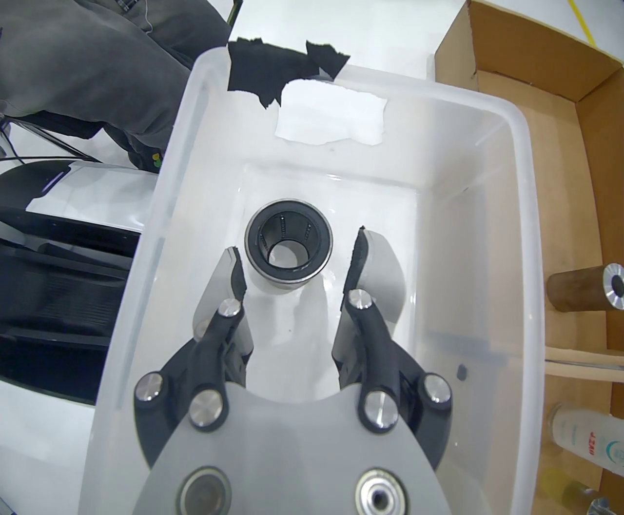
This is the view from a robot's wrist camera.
> I'm wondering how far the spot at column 493, row 24 is from the torn white label at column 331, row 117.
A) 16 centimetres
B) 23 centimetres
B
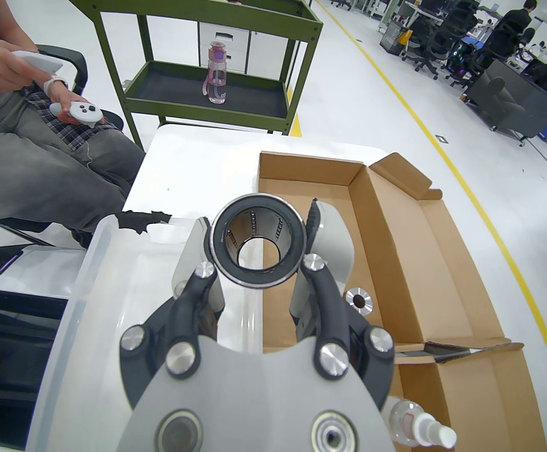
> I'm wondering how far the spot at column 214, row 144 is from the spot at column 349, row 115.
A) 176 centimetres
B) 330 centimetres
C) 618 centimetres
D) 94 centimetres
A
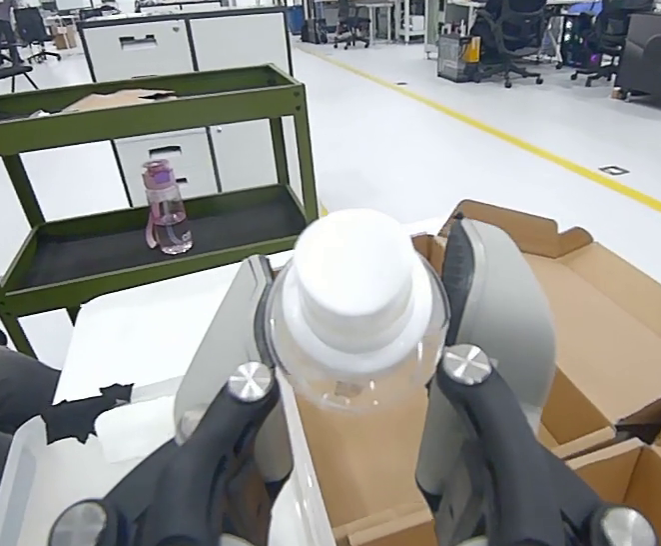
> I'm wondering how far the green cart at column 102, row 170 is from the spot at column 89, row 170.
A) 2 centimetres
B) 1 centimetre
C) 9 centimetres
D) 5 centimetres
C
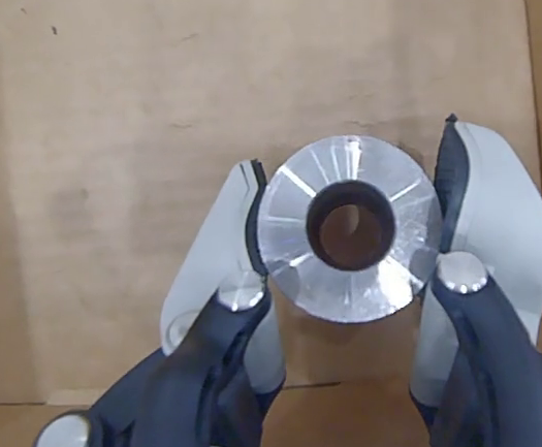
> I'm wondering how far the spot at column 384, row 159 is from the spot at column 18, row 397.
A) 5 centimetres
B) 10 centimetres
C) 15 centimetres
D) 7 centimetres
C
